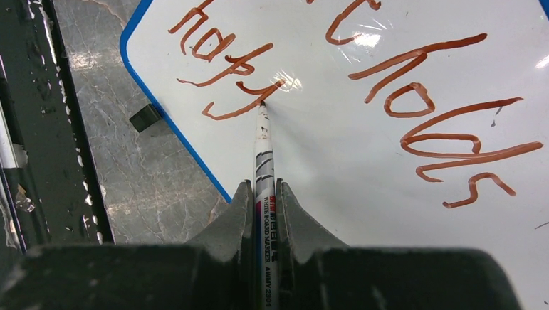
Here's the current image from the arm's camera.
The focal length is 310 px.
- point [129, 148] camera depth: 24.9cm.
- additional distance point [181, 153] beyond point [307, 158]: 6.8cm.
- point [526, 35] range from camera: 11.4cm.
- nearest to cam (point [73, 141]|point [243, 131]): Point [243, 131].
